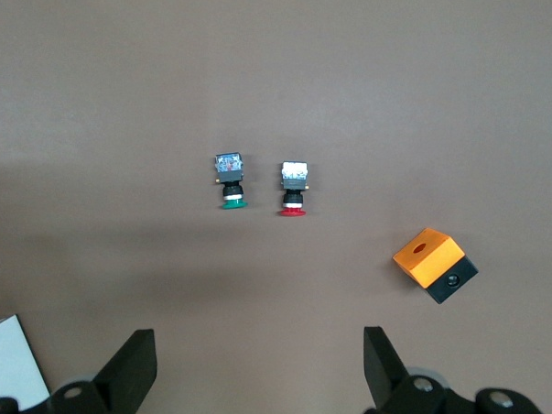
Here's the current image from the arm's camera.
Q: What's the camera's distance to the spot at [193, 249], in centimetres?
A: 54.4
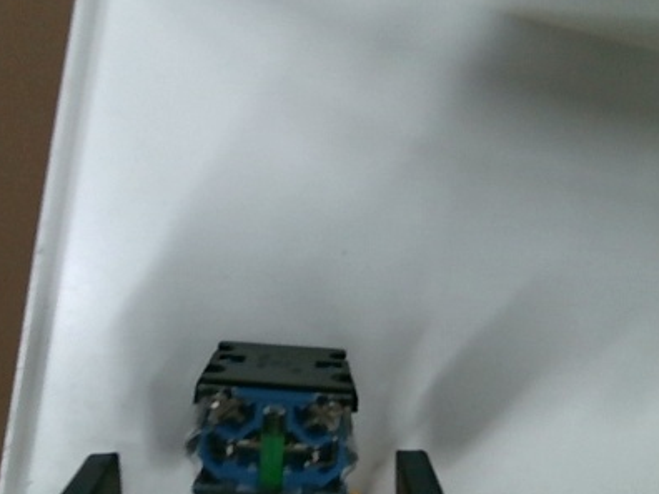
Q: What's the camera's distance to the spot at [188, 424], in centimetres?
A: 17.6
